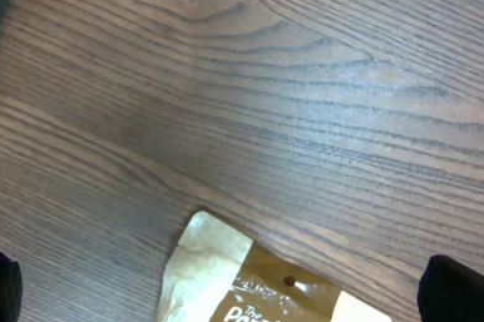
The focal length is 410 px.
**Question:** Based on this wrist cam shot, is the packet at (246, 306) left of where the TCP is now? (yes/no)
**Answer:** no

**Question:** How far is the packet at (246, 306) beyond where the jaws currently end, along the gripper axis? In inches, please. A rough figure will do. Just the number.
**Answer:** 5

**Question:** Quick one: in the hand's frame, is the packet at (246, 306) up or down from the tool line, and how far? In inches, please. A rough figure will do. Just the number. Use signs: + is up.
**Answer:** -6

